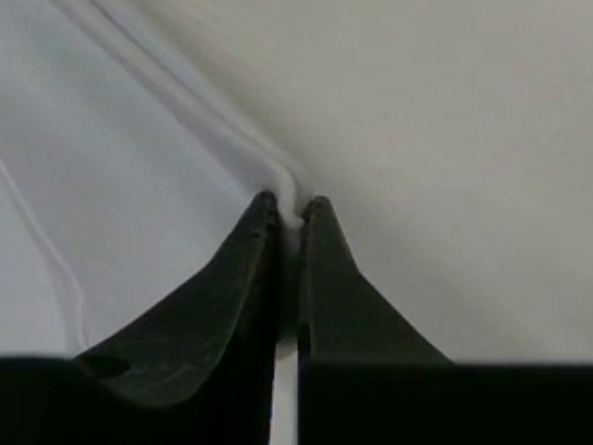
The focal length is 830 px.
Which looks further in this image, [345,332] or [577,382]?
[345,332]

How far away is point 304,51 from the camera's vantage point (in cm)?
30.7

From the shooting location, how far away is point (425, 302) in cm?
31.1

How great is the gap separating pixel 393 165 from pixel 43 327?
0.136m

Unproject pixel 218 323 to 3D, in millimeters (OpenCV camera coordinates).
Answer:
(-8, 11, 91)

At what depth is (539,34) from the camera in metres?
0.315

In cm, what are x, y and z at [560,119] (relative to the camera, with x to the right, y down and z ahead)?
(10.2, -4.0, 31.6)

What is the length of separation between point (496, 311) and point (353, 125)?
0.087 m

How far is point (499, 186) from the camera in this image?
31.3 centimetres

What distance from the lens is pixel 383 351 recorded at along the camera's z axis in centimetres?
8.2

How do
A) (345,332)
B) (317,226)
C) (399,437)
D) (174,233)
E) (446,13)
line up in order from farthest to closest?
1. (446,13)
2. (174,233)
3. (317,226)
4. (345,332)
5. (399,437)

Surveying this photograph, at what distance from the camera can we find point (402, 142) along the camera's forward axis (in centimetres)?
31.0

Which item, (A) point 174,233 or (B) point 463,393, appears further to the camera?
(A) point 174,233

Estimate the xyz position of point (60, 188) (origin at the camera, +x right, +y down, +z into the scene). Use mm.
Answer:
(-78, -12, 279)

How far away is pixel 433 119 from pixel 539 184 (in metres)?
0.048

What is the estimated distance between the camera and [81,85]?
26.4 centimetres

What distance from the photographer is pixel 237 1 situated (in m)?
0.305

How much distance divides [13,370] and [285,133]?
274 mm

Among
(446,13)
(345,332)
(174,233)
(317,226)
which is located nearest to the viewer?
(345,332)

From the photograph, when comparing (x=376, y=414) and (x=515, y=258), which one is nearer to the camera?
(x=376, y=414)

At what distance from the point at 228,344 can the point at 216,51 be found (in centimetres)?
23.3

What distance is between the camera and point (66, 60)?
26.3 cm

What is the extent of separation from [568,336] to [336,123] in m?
0.119
